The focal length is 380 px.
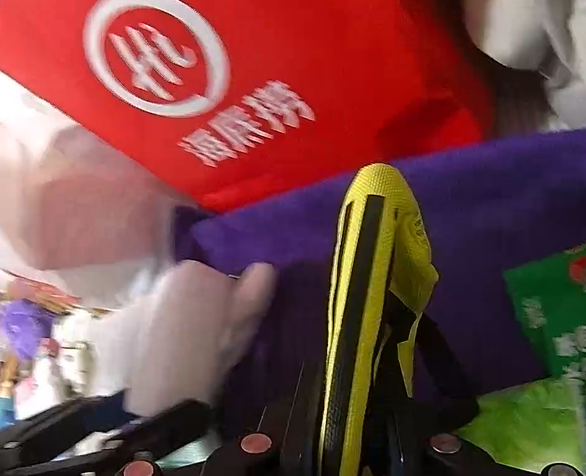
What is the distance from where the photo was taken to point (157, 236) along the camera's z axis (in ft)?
1.089

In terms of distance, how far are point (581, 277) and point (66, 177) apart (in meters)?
0.366

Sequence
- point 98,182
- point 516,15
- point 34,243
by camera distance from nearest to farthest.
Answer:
point 516,15, point 34,243, point 98,182

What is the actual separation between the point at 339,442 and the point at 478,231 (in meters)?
0.137

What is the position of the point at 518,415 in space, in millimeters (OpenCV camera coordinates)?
(70, 56, 97)

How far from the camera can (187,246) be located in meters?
0.314

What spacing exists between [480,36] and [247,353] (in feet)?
0.750

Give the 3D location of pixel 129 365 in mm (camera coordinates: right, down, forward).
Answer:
(-103, 74, 211)

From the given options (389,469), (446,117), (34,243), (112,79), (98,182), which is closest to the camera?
(389,469)

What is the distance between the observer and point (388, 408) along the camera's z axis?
84mm

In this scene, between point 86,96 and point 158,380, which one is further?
point 86,96

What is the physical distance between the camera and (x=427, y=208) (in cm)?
18.8

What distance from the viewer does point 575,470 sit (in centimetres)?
5.1

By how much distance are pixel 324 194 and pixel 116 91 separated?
0.143 metres

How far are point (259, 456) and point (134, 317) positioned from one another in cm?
18.1

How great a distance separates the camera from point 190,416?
0.511ft

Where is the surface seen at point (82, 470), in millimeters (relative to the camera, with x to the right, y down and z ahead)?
(-87, 86, 113)

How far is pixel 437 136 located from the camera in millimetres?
175

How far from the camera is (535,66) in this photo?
0.140 m

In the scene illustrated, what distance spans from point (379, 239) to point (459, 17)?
0.153 meters

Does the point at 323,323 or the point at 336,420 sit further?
the point at 323,323

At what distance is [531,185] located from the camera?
147mm
